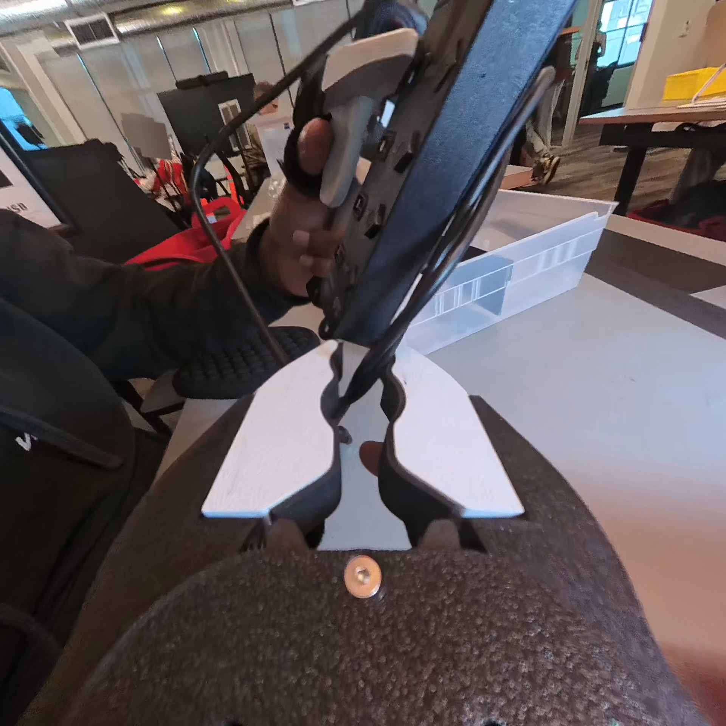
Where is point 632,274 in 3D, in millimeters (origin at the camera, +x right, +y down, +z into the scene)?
(361, -119, 408)

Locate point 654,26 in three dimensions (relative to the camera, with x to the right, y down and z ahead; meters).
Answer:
(3.087, -3.559, 3.223)

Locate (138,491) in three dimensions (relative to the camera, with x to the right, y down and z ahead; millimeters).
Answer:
(-199, 115, 271)

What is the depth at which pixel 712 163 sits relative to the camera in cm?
157.8

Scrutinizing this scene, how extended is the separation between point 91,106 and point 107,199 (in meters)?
6.482

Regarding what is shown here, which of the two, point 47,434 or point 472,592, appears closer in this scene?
point 472,592

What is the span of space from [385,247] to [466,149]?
3.5cm

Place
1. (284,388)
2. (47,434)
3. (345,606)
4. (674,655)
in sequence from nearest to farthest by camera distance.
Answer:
(345,606) < (284,388) < (674,655) < (47,434)

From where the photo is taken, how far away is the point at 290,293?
251 mm

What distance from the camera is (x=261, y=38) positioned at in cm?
490.2

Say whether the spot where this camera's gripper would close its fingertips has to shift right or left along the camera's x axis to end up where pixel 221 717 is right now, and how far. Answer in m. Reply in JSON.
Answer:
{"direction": "left", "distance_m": 0.017}

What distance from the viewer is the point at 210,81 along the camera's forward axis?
405.2cm

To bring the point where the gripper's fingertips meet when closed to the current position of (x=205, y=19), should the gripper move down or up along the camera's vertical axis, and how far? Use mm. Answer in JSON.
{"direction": "up", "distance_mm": 5233}

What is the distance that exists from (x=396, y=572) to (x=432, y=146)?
0.343ft

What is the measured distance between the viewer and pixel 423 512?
0.068m

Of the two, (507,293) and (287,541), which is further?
(507,293)

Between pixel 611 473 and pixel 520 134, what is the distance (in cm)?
375.2

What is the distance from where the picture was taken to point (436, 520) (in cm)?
6.5

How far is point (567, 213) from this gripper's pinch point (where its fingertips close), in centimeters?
40.4

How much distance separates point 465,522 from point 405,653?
0.027 meters

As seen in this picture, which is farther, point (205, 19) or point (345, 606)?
point (205, 19)

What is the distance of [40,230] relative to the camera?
0.311 meters

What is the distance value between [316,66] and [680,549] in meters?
0.320

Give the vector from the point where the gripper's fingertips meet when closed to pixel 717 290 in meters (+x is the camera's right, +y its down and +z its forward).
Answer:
(0.409, -0.075, 0.207)

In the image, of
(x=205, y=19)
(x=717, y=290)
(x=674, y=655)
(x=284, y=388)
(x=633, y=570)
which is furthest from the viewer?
(x=205, y=19)

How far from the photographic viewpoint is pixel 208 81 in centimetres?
404.9

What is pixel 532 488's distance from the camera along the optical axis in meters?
0.067
